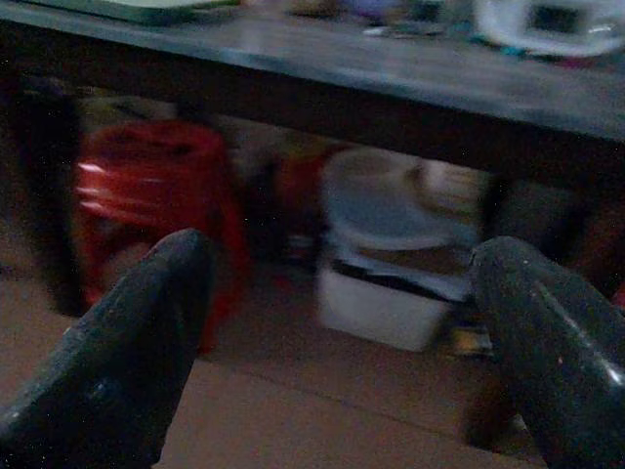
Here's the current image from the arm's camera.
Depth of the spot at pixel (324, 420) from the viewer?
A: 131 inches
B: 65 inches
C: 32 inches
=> C
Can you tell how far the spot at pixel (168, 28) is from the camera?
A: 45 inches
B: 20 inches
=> B
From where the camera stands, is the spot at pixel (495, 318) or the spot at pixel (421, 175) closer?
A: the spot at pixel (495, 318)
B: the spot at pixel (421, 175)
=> A
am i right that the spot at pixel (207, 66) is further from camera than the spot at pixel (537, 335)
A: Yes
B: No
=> A
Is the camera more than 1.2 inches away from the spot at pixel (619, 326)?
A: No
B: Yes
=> B
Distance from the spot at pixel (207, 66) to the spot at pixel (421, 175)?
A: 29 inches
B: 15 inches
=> A
